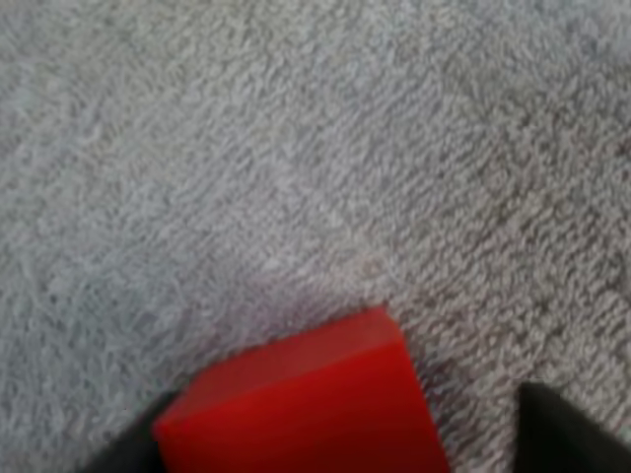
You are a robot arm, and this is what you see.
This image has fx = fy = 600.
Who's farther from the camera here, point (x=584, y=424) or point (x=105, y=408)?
point (x=105, y=408)
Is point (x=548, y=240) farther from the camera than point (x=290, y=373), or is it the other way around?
point (x=548, y=240)
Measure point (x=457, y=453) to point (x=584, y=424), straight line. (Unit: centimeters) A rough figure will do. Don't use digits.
four centimetres
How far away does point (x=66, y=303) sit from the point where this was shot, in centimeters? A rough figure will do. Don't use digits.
twelve centimetres
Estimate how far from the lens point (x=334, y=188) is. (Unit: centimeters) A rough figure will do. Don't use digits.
twelve centimetres
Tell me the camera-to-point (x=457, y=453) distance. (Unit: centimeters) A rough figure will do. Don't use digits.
thirteen centimetres
